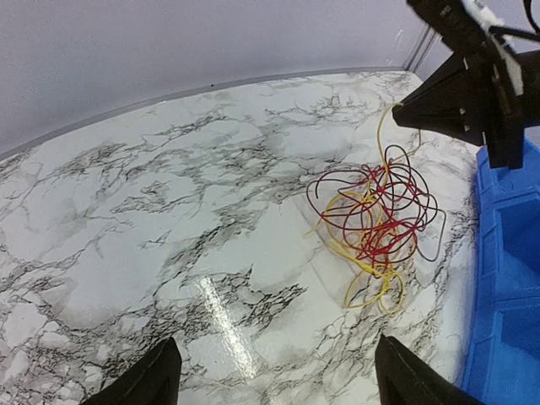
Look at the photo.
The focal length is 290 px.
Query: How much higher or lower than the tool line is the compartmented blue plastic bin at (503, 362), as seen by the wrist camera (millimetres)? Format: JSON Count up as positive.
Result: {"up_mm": -196}
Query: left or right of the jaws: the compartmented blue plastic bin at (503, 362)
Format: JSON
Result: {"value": "right"}
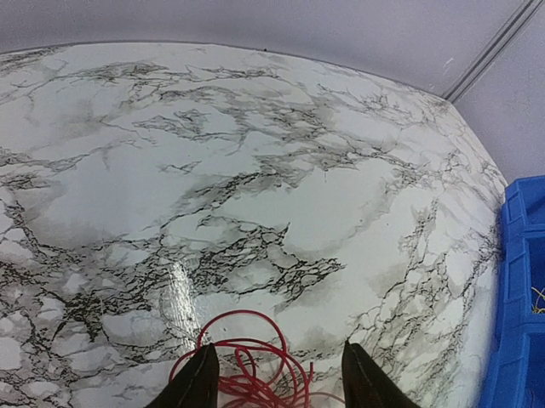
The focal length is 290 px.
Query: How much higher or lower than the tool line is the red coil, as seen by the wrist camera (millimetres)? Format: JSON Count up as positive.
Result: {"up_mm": -81}
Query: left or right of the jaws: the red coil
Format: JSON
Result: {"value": "left"}
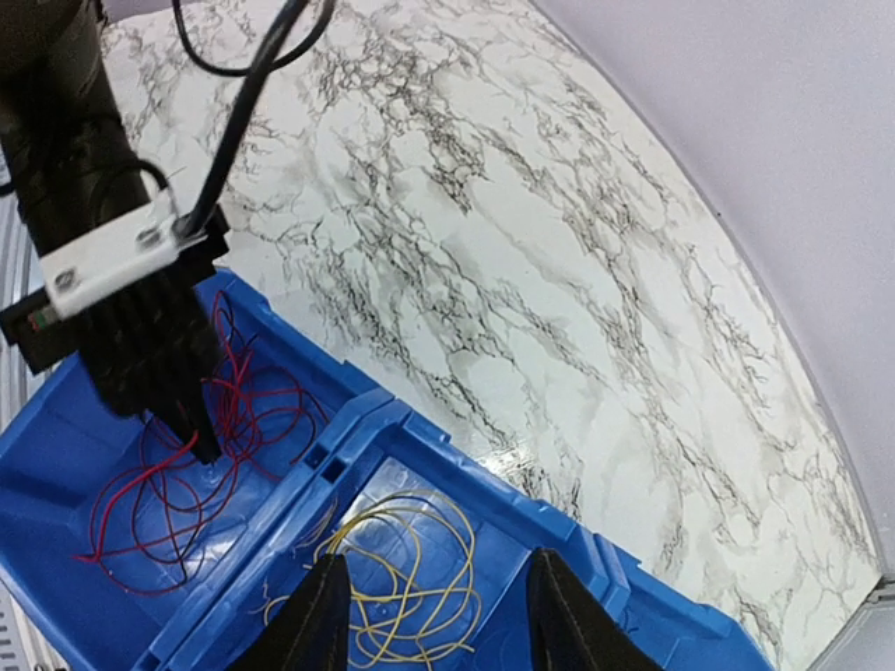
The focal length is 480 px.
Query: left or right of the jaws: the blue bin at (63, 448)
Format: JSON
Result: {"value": "left"}
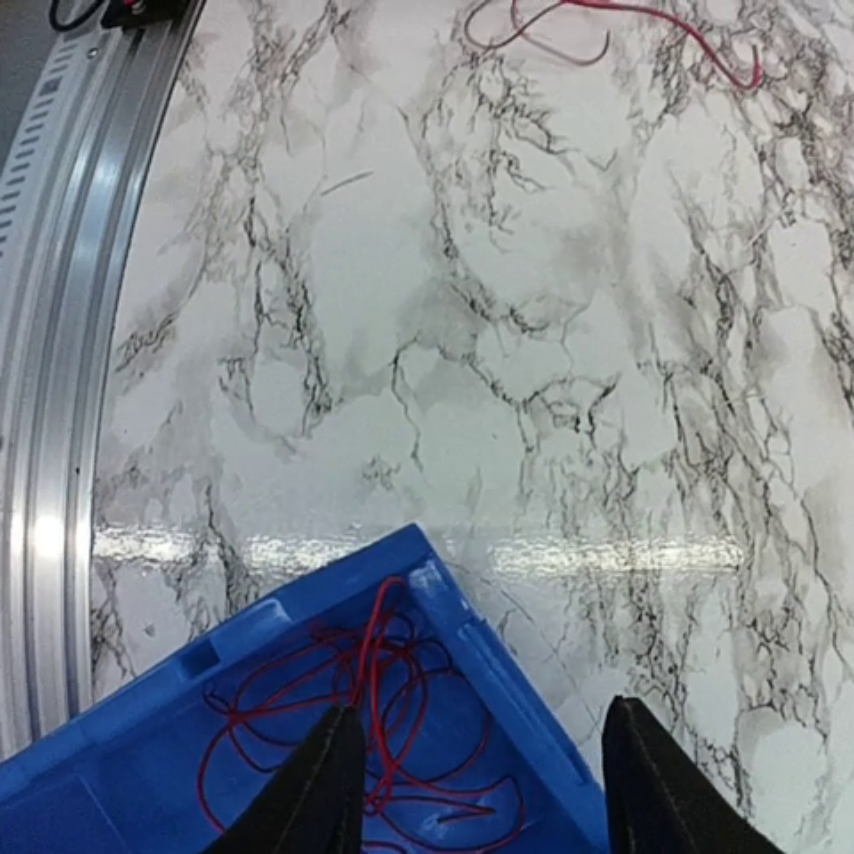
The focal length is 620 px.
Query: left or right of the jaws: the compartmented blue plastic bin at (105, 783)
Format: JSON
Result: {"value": "left"}
